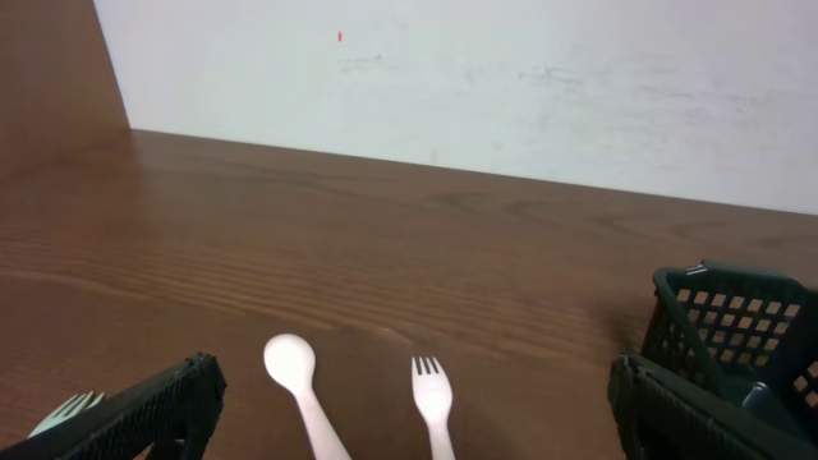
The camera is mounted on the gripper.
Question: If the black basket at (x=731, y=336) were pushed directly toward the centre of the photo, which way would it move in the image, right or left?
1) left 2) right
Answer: 1

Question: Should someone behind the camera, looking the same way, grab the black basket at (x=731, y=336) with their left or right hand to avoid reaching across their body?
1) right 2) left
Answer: 1

